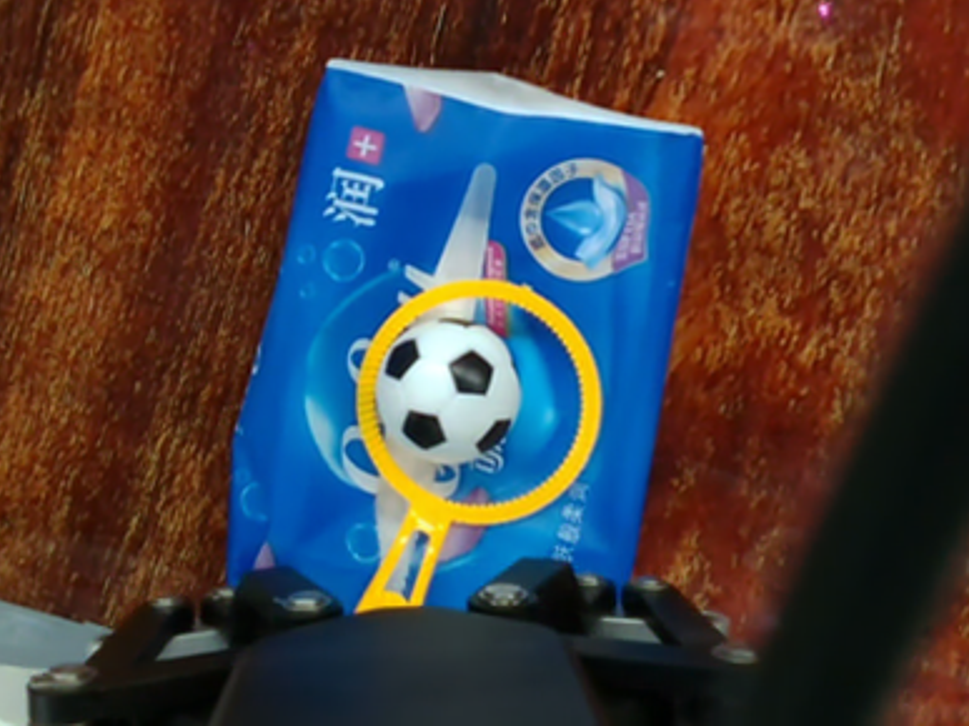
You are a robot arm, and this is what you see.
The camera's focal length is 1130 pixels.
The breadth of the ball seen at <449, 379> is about 3.4cm.
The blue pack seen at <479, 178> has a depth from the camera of 27.7cm.
